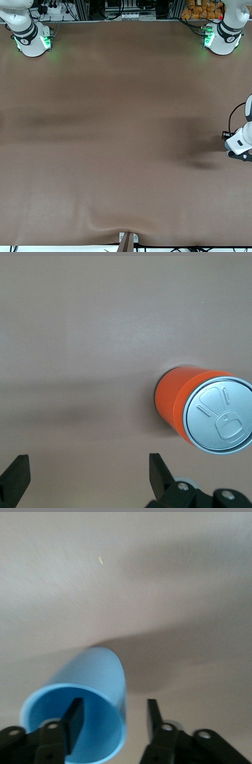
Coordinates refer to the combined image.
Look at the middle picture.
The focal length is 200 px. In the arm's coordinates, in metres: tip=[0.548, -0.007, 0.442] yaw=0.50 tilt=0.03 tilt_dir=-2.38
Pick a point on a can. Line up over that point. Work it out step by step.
Can: pixel (209, 413)
Where the gripper would land: (103, 384)
Gap right in the image: about 0.222 m
Gap up in the image: about -0.037 m
Image right, in the arm's axes = (cos(yaw), sin(yaw)) = (cos(0.50), sin(0.50)) = (0.878, 0.479)
Image up, in the arm's axes = (-sin(yaw), cos(yaw)) = (-0.479, 0.878)
Move = gap right * image right + gap up * image up = 0.222 * (0.878, 0.479) + (-0.037) * (-0.479, 0.878) = (0.213, 0.074) m
Target = tip + move = (0.548, -0.007) + (0.213, 0.074) = (0.761, 0.067) m
Length of the move = sqrt(0.213^2 + 0.074^2) = 0.225 m
Lined up to begin with (within 0.02 m)? 0.225 >= 0.02, so no
